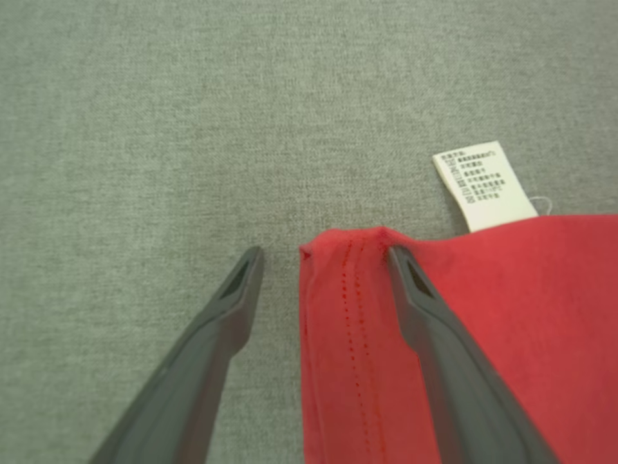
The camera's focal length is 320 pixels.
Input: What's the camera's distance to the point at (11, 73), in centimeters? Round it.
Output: Its depth is about 12 cm.
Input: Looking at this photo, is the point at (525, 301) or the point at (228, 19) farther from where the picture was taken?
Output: It's the point at (228, 19).
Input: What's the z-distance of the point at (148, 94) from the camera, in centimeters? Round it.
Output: Its depth is about 11 cm.
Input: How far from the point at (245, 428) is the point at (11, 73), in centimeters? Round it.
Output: Best guess: 15 cm.
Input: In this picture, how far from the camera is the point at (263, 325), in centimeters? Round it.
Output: It's 10 cm away.
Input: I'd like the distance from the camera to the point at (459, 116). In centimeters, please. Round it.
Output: The depth is 11 cm.
